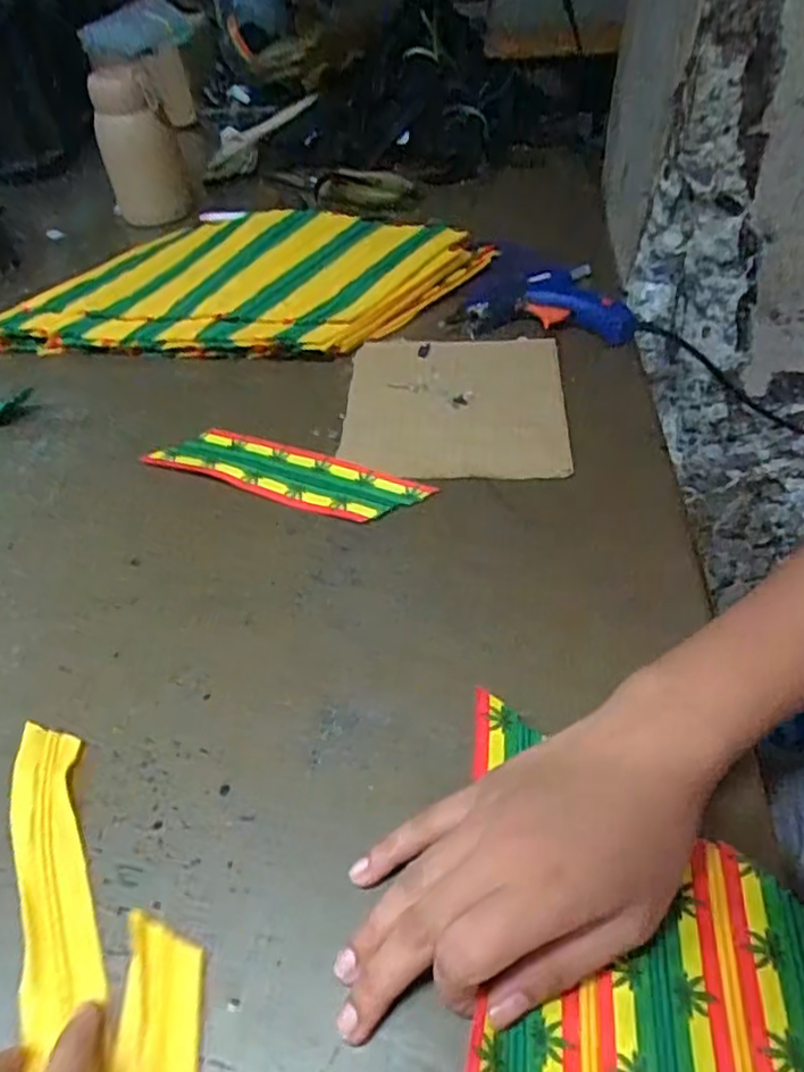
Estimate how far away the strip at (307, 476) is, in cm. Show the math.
Edges: (143, 458), (435, 491)
Real size ≈ 19.3 cm
Apparent size = sqrt((435 - 143)^2 + (491 - 458)^2) = 294 px
Focal length ≈ 730 px
Distance = focal length * real size / apparent size = 730 * 19.3 / 294 = 47.9 cm
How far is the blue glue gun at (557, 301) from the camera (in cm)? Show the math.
Edges: (457, 311), (638, 325)
Real size ≈ 15.1 cm
Apparent size = sqrt((638 - 457)^2 + (325 - 311)^2) = 182 px
Distance = focal length * real size / apparent size = 730 * 15.1 / 182 = 60.6 cm
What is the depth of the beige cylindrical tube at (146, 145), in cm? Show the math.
Edges: (113, 65), (162, 226)
Real size ≈ 17.2 cm
Apparent size = sqrt((162 - 113)^2 + (226 - 65)^2) = 168 px
Distance = focal length * real size / apparent size = 730 * 17.2 / 168 = 74.7 cm
